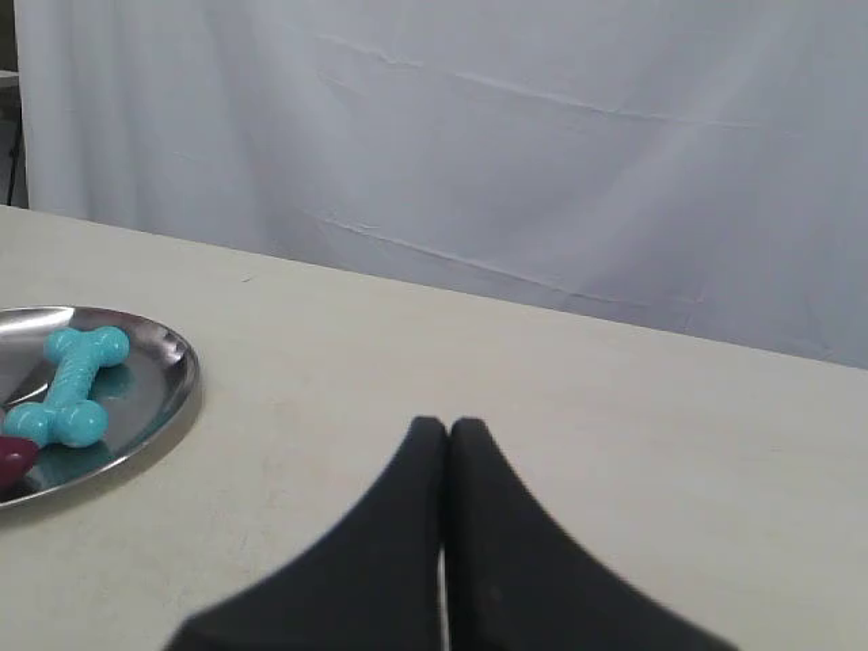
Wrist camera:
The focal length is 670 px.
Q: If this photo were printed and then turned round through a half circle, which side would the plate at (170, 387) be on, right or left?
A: right
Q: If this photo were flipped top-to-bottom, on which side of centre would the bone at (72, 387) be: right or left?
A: left
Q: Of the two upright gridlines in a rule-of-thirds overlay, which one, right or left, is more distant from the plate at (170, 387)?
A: right
